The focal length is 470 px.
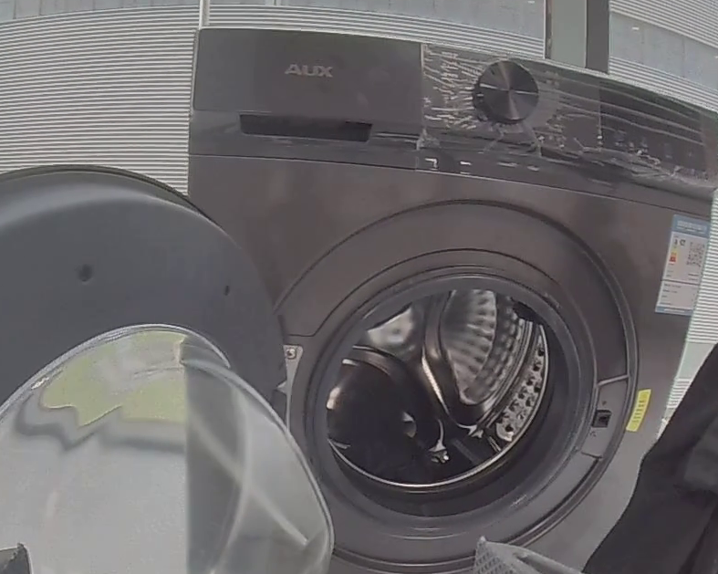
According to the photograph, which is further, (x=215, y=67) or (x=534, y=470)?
(x=534, y=470)

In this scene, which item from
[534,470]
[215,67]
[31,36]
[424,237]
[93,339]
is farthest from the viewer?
[31,36]

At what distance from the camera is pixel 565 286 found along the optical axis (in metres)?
0.512

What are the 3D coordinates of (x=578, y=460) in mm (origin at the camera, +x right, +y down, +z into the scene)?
(283, 210, 569)

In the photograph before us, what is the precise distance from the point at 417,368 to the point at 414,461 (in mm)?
162

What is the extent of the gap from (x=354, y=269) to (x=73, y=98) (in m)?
0.955

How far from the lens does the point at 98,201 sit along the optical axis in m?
0.199

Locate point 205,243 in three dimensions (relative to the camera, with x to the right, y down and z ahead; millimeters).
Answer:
(-96, -28, 288)

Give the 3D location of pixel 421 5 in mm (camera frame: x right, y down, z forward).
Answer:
(176, -674, 1077)

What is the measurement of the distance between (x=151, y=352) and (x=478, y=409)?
728 millimetres

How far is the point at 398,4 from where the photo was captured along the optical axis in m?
1.069

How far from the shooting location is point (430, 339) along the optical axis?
2.658ft

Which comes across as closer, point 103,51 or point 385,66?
point 385,66

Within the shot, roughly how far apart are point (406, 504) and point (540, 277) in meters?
0.328

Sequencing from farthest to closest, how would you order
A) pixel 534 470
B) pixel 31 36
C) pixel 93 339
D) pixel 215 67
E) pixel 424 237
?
1. pixel 31 36
2. pixel 534 470
3. pixel 424 237
4. pixel 215 67
5. pixel 93 339

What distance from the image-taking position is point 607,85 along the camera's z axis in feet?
1.519

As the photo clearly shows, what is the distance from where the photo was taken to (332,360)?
488mm

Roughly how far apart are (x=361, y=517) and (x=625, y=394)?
0.352m

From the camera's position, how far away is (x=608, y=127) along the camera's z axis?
0.465m

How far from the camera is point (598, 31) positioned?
3.163 feet

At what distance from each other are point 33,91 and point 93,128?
0.200 metres

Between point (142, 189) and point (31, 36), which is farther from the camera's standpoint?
point (31, 36)

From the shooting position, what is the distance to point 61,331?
0.615 feet
